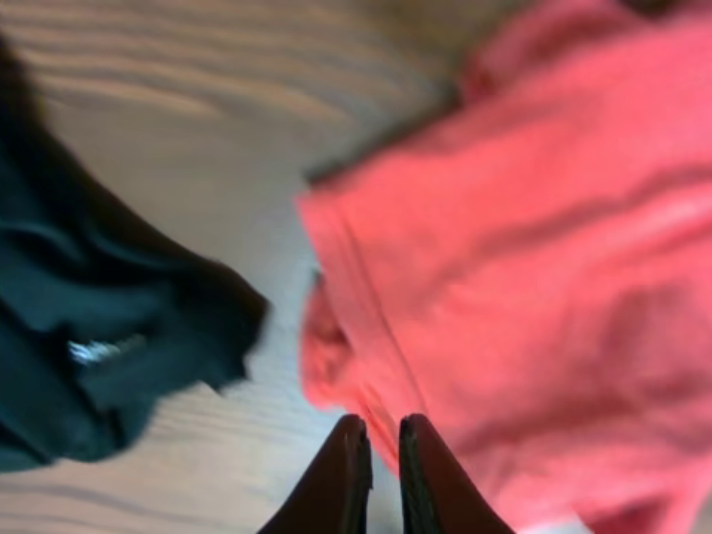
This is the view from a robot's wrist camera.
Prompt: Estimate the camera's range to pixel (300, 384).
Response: 26.4cm.

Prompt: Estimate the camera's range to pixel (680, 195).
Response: 19.4cm.

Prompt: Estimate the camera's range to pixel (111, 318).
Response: 24.2cm.

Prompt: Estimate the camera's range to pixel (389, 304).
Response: 22.9cm.

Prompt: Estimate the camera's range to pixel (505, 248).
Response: 21.2cm.

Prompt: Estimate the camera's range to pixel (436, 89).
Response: 20.7cm.

